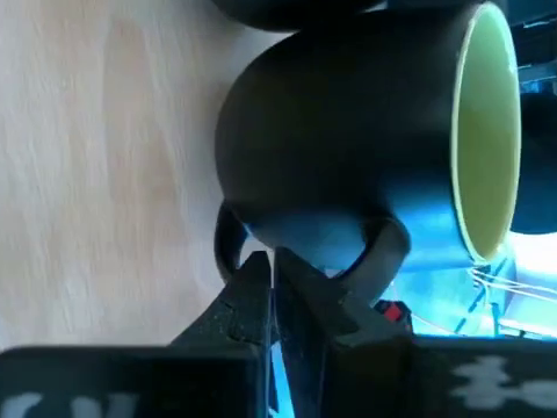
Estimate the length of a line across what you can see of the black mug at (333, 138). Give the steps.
Physical span ≈ 12.8 cm
Endpoints: (216, 142), (520, 134)
Span in pixels = √((520 - 216)² + (142 - 134)²) = 304 px
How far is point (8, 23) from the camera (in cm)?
12.5
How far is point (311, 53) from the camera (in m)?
0.140
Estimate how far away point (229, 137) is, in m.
0.159
